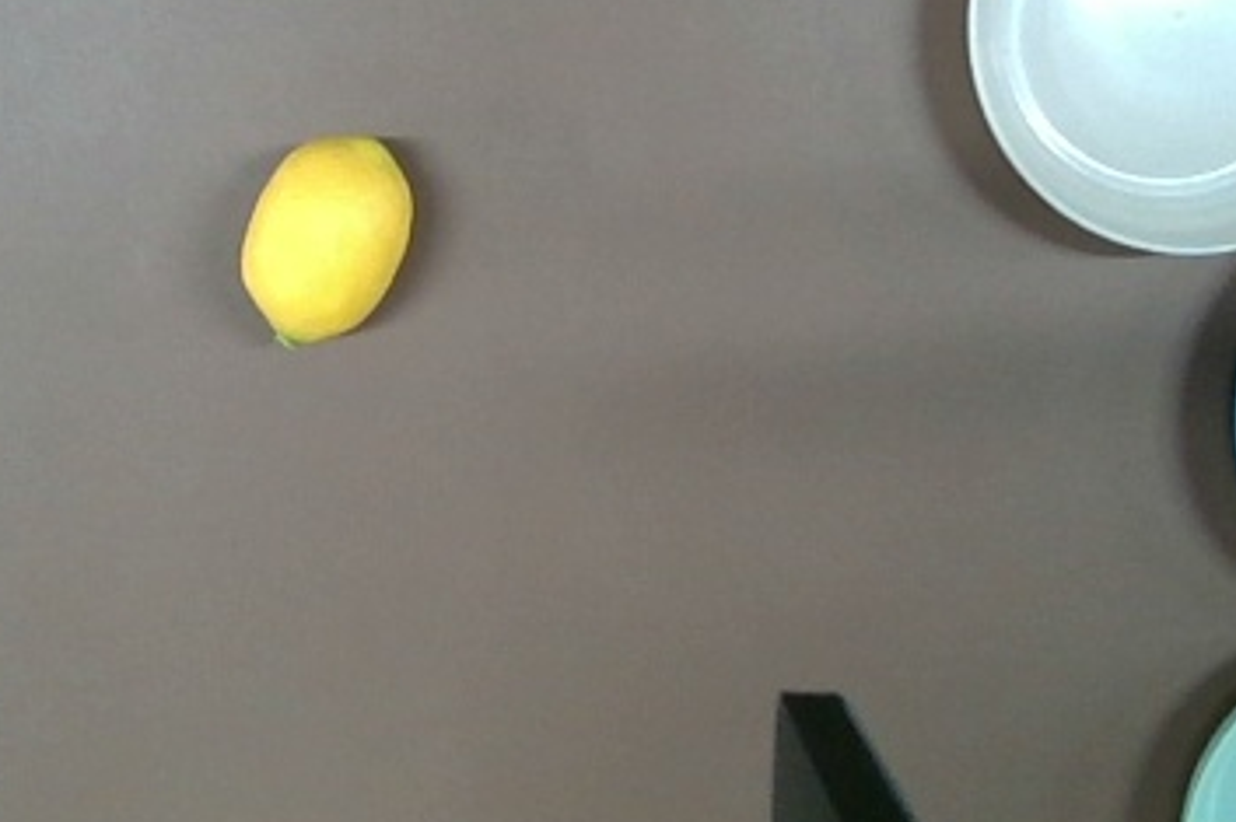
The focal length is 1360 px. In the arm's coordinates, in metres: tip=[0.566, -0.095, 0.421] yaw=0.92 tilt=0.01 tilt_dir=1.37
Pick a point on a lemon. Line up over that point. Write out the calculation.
Lemon: at (330, 222)
Going straight down, the gripper lands at: (430, 308)
Gap right in the image ≈ -0.037 m
Gap up in the image ≈ 0.042 m
Image right, in the arm's axes = (cos(yaw), sin(yaw)) = (cos(0.92), sin(0.92)) = (0.606, 0.796)
Image up, in the arm's axes = (-sin(yaw), cos(yaw)) = (-0.796, 0.606)
Move = gap right × image right + gap up × image up = -0.037 × (0.606, 0.796) + 0.042 × (-0.796, 0.606) = (-0.056, -0.004) m
New position = tip + move = (0.566, -0.095) + (-0.056, -0.004) = (0.510, -0.099) m
Distance to move = √((-0.056)² + (-0.004)²) = 0.056 m
Lined up before the move (within 0.02 m)? 0.056 ≥ 0.02, so no
